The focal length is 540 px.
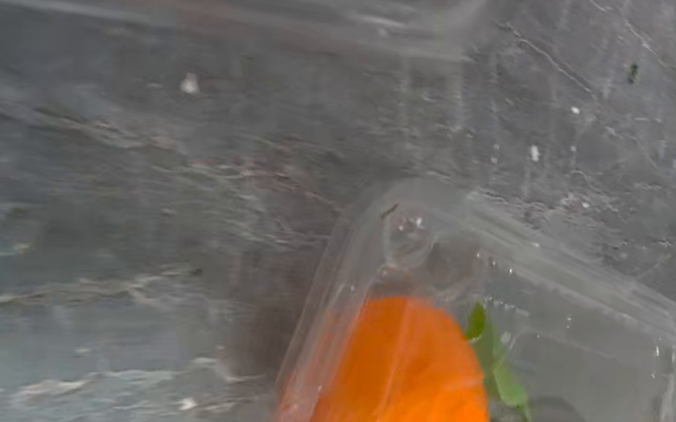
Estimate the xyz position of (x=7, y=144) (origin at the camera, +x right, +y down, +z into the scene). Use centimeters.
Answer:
(-6.8, -1.2, 14.4)

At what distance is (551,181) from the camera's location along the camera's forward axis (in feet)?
0.674

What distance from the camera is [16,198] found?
14.5 centimetres

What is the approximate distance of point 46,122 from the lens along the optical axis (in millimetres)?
146

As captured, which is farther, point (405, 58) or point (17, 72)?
point (405, 58)

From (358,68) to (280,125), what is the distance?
0.096 ft

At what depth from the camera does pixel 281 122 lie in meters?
0.165

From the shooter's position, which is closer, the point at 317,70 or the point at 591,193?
the point at 317,70

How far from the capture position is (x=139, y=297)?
15.5cm

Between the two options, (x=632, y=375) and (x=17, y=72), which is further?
(x=632, y=375)

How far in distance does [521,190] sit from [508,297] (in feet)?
0.129

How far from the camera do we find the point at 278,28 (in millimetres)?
163

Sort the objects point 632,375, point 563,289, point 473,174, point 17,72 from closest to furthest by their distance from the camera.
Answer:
point 17,72
point 473,174
point 563,289
point 632,375

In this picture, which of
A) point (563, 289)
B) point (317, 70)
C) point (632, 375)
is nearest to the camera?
point (317, 70)

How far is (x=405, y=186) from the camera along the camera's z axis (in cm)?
18.1

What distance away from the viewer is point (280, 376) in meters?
0.169

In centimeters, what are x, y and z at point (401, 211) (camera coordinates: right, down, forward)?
(2.2, 0.0, 18.1)

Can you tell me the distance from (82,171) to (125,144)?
11mm

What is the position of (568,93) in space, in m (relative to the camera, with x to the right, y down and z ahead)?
(0.091, -0.044, 0.205)

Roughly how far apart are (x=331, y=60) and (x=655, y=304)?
0.624 feet

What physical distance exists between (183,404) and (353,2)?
11.8 cm

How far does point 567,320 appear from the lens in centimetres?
21.5

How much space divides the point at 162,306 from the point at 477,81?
11.8 cm
